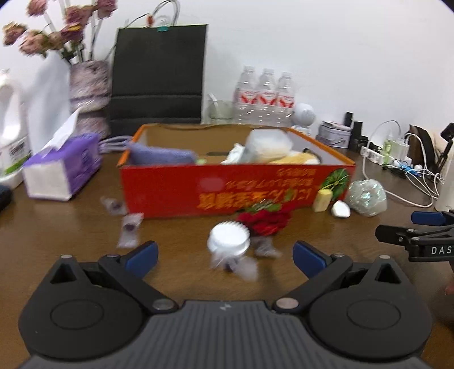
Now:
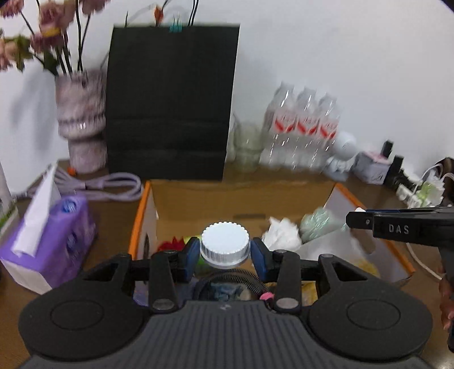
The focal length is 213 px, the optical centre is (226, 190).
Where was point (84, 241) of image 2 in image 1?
[92, 163]
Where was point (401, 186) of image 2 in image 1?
[363, 147]
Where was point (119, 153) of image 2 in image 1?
[119, 121]
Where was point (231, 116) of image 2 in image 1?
[205, 95]
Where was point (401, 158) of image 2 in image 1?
[360, 122]
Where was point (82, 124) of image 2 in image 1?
[91, 101]
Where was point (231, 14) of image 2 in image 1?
[204, 19]
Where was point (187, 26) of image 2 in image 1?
[171, 26]
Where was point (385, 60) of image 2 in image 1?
[336, 43]
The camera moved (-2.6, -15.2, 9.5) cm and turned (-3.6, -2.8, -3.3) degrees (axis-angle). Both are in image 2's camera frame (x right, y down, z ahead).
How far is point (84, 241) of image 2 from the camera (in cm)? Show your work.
Match in image 1: (92, 163)
Lens distortion: too large to triangulate
Estimated depth ~ 23.5 cm
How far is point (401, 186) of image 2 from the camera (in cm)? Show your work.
Match in image 1: (363, 147)
Lens distortion: too large to triangulate
Estimated depth ~ 51.0 cm
